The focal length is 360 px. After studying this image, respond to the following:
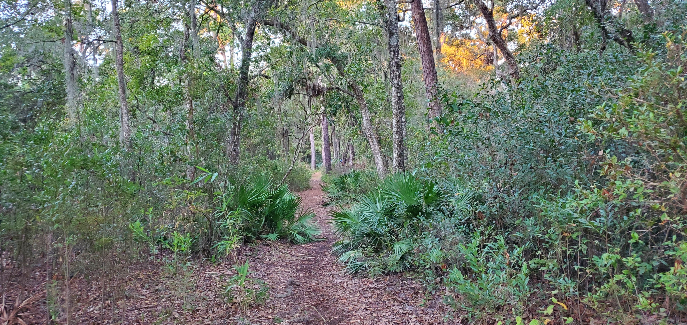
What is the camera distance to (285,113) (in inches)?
492

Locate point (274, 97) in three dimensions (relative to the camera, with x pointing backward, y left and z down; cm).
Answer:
(-1035, 199, -187)

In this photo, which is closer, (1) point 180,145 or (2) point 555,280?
(2) point 555,280

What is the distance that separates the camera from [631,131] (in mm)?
2480

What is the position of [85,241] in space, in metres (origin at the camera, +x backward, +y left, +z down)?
(-3.42, 2.45, 0.75)

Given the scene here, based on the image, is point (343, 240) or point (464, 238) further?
point (343, 240)

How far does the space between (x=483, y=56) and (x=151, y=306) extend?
1762cm

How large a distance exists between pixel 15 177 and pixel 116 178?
869 millimetres

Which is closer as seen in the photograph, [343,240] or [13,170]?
[13,170]

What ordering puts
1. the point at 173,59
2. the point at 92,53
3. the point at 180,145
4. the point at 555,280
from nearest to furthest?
1. the point at 555,280
2. the point at 180,145
3. the point at 173,59
4. the point at 92,53

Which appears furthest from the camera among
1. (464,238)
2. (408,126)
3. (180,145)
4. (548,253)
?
(408,126)

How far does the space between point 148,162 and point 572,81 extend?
5839 millimetres

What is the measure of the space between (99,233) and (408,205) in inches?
146

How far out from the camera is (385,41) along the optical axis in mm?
12773

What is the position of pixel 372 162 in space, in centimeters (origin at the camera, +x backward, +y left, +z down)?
(-1460, -118, -2)

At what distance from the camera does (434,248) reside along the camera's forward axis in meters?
3.78

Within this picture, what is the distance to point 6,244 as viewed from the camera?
330 centimetres

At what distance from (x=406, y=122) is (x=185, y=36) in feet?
22.6

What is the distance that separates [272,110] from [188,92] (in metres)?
4.07

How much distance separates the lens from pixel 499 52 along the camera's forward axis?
15.8m

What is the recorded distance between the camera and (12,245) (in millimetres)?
3361

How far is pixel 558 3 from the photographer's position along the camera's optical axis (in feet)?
27.9

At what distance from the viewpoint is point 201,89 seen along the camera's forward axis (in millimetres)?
6992
